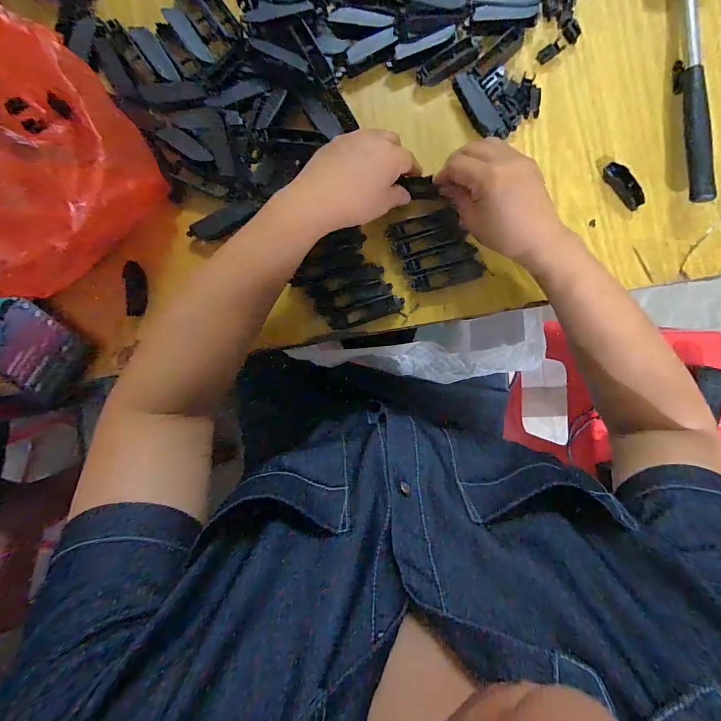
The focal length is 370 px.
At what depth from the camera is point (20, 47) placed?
11.53 inches

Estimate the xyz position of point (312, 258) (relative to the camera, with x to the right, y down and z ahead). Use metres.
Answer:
(-0.043, -0.098, 0.342)

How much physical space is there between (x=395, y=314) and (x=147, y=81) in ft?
1.09

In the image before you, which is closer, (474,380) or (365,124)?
(365,124)

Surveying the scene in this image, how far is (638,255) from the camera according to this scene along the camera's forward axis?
35.1cm

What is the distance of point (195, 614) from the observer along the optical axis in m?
0.19

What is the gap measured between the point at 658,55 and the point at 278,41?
1.250 feet

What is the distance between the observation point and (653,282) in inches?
13.84

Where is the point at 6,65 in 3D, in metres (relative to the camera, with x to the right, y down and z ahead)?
(-0.292, -0.246, 0.302)

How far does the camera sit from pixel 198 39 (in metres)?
0.35

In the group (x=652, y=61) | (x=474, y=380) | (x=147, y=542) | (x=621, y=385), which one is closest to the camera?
(x=147, y=542)

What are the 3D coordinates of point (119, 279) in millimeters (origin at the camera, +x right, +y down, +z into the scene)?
(-228, -79, 356)

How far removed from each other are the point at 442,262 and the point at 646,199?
0.21 metres

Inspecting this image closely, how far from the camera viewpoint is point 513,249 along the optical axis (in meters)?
0.29

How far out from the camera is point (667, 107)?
1.121ft

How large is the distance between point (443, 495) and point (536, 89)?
38.4cm

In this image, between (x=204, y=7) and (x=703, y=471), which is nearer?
(x=703, y=471)

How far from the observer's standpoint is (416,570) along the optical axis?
22.1 centimetres

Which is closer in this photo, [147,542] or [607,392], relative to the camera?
[147,542]

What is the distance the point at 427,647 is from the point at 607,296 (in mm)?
265

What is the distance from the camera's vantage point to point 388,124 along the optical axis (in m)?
0.35

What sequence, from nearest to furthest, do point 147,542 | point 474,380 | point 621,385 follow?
point 147,542, point 621,385, point 474,380

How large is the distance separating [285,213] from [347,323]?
0.379 ft
